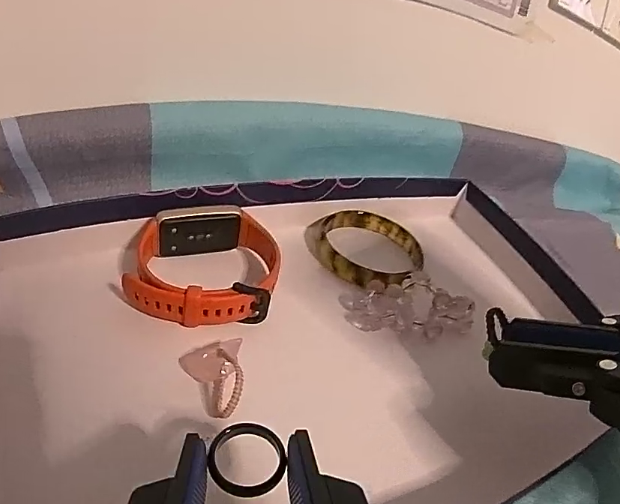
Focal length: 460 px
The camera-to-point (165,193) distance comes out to 8.5 in.
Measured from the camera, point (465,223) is 12.3 in away.
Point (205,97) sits 11.5 in from the camera.
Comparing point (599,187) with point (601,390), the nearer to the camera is point (601,390).
